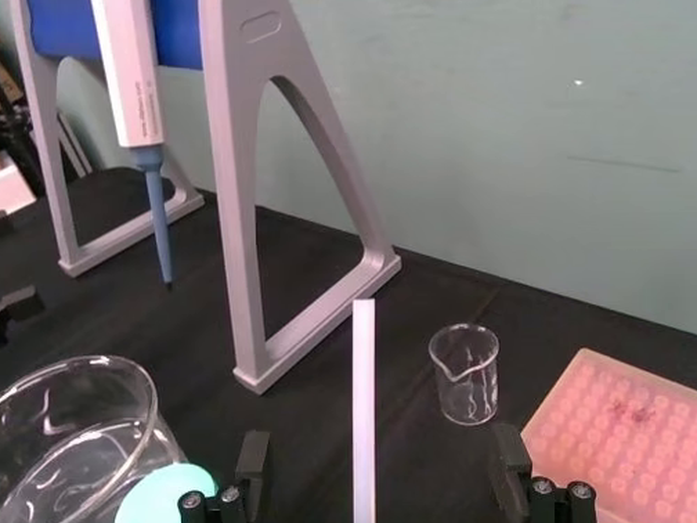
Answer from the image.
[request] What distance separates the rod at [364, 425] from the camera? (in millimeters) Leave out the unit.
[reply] 172
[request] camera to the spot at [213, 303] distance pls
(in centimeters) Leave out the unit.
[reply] 47.0
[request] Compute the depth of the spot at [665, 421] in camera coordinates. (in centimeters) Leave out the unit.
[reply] 24.9
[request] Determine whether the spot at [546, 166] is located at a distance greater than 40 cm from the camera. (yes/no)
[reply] yes
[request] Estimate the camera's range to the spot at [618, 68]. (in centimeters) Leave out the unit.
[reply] 53.3
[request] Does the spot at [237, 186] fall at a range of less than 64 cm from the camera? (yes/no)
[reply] yes
